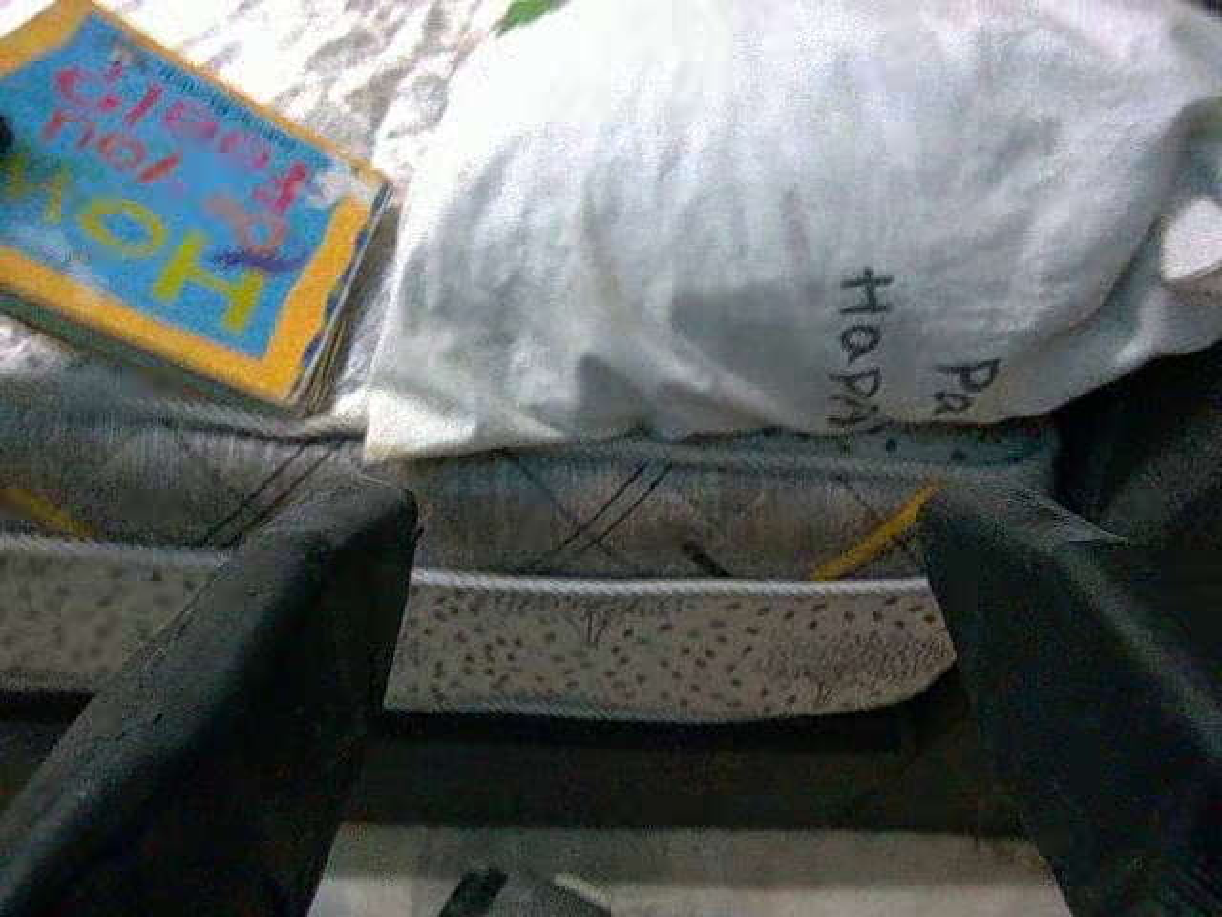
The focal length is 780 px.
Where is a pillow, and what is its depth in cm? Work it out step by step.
Location: (694, 214)
Endpoints: (401, 229), (1154, 229)
Size in the image = 1154 - 401 = 753 px
Actual size: about 26.7 cm
Depth = focal length * actual size / size in the image = 780 * 26.7 / 753 = 27.7 cm
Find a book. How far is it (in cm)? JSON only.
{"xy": [184, 230], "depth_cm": 33.8}
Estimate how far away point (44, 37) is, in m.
0.34
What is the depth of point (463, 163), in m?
0.29
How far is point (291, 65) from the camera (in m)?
0.54
